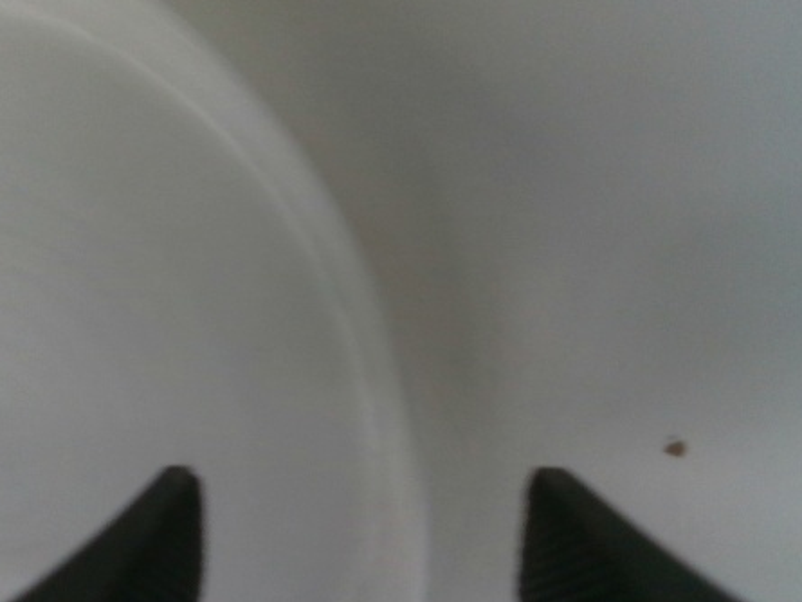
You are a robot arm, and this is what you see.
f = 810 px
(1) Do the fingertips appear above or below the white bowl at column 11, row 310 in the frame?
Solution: below
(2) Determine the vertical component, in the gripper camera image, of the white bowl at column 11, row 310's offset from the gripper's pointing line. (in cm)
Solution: 0.8 centimetres up
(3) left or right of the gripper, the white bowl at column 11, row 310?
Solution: left
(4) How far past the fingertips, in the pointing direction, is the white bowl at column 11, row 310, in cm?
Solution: 6.7 centimetres
